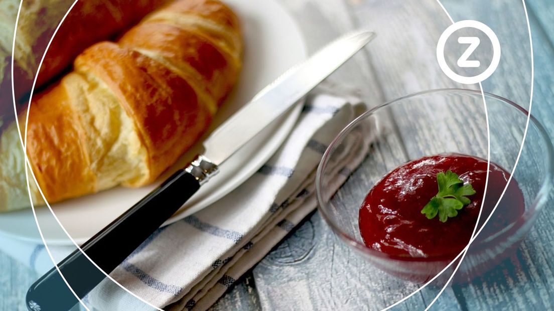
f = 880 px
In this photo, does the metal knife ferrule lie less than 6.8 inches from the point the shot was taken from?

no

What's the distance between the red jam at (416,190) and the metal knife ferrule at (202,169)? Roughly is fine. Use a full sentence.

Measured point to point, the red jam at (416,190) and the metal knife ferrule at (202,169) are 4 inches apart.

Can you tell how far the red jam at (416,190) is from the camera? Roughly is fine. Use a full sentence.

Looking through the camera, the red jam at (416,190) is about 14 inches away.

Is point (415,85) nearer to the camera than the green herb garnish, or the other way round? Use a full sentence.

For the green herb garnish versus point (415,85), closer to the camera is the green herb garnish.

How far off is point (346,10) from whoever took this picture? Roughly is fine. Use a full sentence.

From the lens, point (346,10) is about 19 inches away.

